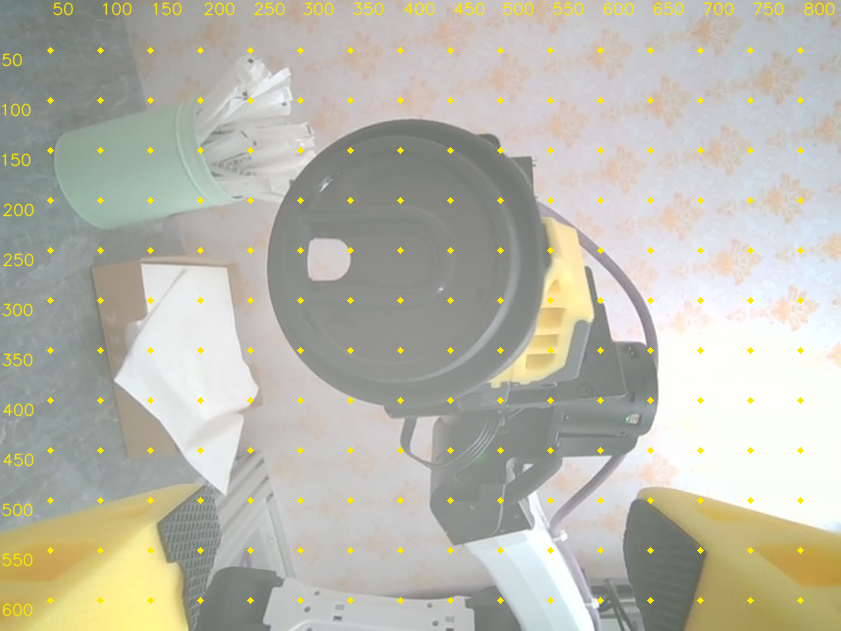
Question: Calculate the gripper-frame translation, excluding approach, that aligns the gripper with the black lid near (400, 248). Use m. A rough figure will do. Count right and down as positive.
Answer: (-0.01, -0.02)

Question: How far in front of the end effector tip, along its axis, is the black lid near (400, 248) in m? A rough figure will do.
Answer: 0.08

